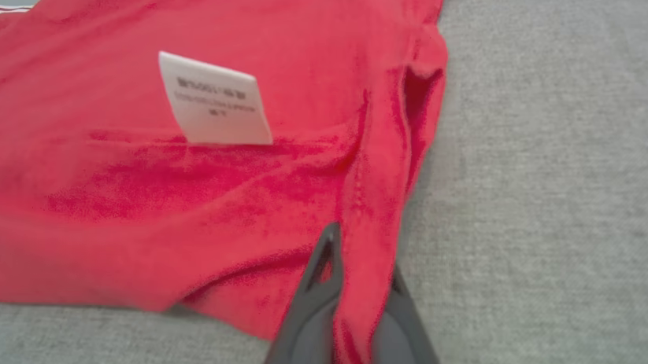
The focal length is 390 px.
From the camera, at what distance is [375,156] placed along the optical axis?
10.5cm

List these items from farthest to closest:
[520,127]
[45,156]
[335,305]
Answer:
1. [45,156]
2. [520,127]
3. [335,305]

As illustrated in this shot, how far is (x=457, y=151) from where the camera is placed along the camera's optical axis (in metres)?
0.12

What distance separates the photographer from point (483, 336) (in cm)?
8.7

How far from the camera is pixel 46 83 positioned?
205 mm

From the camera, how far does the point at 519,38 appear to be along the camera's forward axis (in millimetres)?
156

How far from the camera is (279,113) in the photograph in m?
0.14

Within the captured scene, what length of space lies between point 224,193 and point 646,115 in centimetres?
13.9

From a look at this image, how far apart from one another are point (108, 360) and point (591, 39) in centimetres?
20.1

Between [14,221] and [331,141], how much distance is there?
11.1 centimetres

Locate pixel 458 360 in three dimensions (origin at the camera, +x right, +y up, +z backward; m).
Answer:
(0.031, -0.042, -0.085)

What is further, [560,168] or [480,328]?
[560,168]

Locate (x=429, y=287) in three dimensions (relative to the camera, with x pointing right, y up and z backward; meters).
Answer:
(0.028, -0.027, -0.097)

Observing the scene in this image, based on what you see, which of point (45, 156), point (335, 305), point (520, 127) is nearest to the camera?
point (335, 305)

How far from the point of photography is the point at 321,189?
11.5 cm

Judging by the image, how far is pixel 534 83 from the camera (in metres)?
0.14

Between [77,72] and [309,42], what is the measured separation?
123mm

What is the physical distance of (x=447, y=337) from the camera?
8.8 centimetres

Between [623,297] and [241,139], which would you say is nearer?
[623,297]

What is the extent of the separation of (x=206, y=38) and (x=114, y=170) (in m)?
0.09

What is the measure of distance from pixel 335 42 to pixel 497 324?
12.3 centimetres

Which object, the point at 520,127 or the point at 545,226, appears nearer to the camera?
the point at 545,226

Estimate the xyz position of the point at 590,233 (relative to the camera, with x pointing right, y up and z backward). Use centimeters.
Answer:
(7.2, -1.3, -9.6)
